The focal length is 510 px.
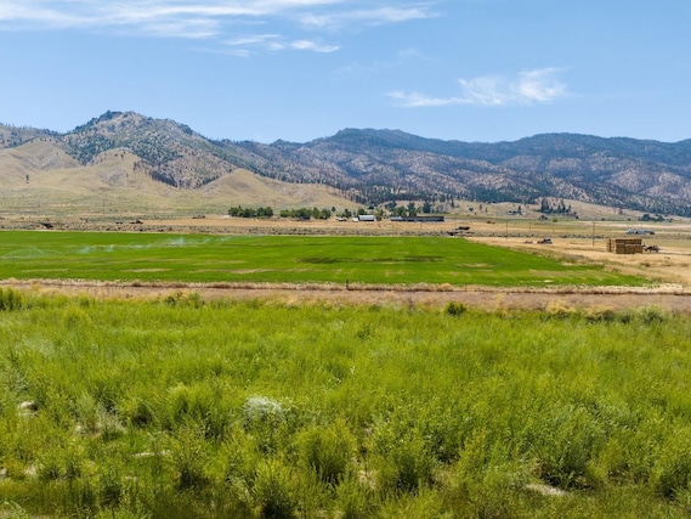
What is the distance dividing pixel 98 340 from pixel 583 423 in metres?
12.3

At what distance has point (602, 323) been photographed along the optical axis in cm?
2235

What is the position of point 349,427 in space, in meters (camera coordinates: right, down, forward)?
(0.06, 2.90, 8.76)

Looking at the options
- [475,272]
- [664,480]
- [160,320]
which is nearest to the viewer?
[664,480]

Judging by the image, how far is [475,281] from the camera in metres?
50.6

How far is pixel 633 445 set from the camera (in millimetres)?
8376

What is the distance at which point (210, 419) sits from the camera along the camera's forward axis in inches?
350

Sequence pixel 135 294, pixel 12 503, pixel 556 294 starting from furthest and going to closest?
pixel 556 294 → pixel 135 294 → pixel 12 503

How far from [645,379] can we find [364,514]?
8.32 metres

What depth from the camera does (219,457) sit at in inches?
303

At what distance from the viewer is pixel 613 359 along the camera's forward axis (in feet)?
45.9

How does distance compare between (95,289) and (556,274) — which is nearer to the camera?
(95,289)

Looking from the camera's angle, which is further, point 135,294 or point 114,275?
point 114,275

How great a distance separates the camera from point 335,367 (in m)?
12.1

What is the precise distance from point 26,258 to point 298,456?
69.5 meters

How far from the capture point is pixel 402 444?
7.67m

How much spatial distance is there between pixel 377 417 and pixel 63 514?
491cm

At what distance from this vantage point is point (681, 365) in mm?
13898

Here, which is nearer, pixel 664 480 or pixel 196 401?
pixel 664 480

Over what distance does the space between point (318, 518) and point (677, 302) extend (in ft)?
139

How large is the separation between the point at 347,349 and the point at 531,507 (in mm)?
7554

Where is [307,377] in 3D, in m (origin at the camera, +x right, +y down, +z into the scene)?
(-0.83, 2.59, 11.13)

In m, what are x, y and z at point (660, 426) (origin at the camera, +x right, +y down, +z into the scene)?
(5.45, 2.89, 8.83)
